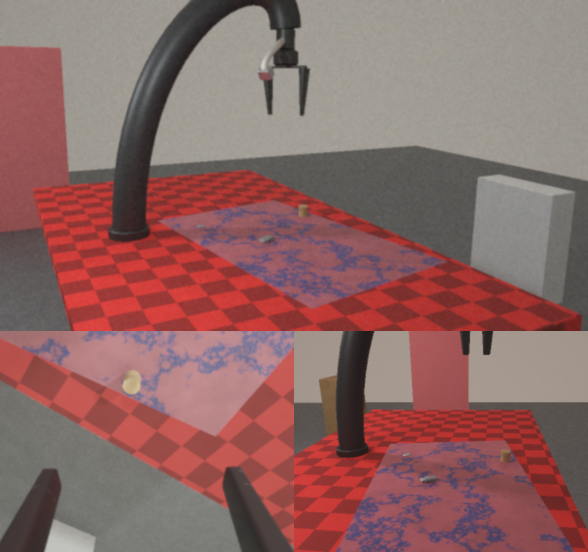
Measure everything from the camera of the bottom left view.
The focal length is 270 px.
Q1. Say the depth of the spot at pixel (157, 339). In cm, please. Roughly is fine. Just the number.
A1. 35

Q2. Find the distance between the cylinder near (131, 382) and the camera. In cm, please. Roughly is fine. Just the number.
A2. 36

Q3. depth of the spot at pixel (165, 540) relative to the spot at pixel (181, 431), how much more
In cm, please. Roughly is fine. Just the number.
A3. 146

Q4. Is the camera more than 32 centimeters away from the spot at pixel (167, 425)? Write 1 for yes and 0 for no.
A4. 1

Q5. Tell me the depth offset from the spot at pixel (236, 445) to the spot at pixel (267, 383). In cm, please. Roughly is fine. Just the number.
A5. -8

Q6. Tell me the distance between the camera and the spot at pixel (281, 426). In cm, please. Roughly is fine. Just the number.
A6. 44

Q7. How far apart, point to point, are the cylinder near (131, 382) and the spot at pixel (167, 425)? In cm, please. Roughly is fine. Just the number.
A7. 11

